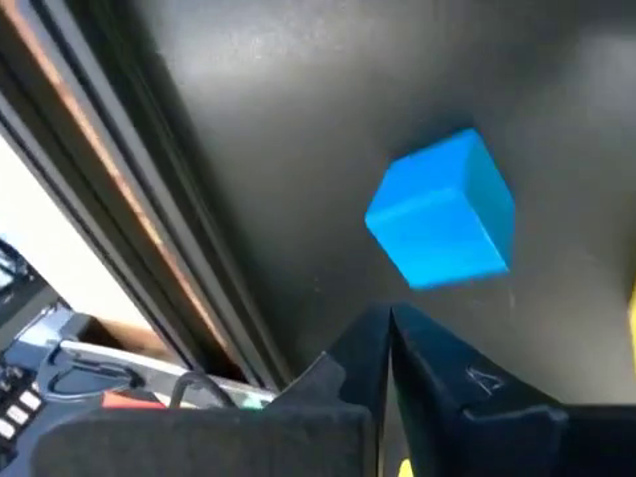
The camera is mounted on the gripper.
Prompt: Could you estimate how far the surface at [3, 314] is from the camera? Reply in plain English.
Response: Approximately 124cm.

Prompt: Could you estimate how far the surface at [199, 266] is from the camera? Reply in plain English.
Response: Approximately 19cm.

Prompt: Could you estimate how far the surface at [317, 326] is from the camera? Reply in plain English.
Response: Approximately 22cm.

